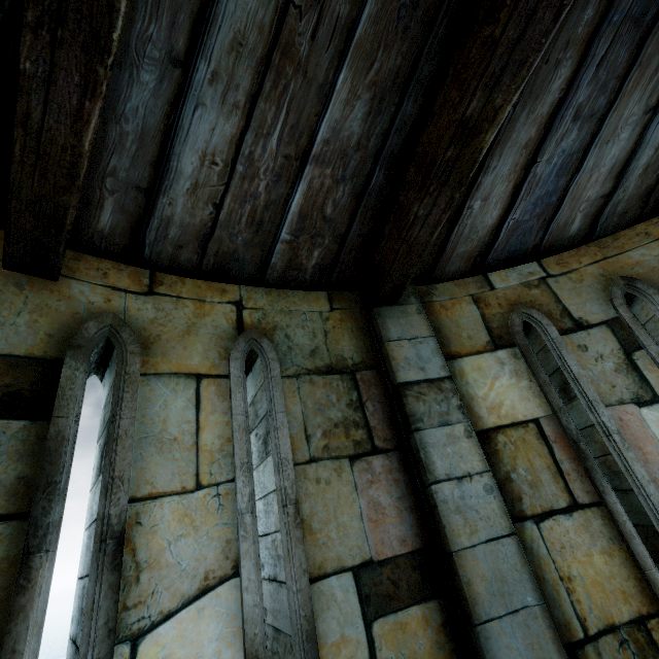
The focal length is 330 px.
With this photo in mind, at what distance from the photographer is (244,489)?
1918 mm

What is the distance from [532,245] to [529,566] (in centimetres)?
258

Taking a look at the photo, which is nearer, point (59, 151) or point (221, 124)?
point (59, 151)

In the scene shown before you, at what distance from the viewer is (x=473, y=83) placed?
1500 millimetres

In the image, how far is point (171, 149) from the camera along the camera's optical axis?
1724mm

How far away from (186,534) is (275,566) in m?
0.60

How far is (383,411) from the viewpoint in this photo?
8.40 ft

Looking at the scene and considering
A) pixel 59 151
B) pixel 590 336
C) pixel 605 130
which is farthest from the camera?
pixel 590 336

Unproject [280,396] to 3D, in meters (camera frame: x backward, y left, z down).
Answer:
(-2.33, 0.35, 0.48)

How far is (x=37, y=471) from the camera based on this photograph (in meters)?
1.52

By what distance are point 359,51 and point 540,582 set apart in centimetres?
320

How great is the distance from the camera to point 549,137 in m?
2.12

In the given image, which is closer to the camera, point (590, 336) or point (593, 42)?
point (593, 42)

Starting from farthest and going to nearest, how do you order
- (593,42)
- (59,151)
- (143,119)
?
(593,42), (143,119), (59,151)

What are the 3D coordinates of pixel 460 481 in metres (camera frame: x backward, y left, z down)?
(-2.25, -0.90, 1.04)

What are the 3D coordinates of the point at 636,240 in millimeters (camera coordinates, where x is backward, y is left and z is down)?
(-3090, -2882, -835)

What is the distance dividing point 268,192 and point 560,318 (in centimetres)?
278

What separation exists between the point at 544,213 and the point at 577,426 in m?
1.82

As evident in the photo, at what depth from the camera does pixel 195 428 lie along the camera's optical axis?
2.01 meters

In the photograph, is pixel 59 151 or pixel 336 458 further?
pixel 336 458

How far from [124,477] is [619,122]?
3.61m

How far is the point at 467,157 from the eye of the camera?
1.79m

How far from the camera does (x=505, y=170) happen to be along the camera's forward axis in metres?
2.27
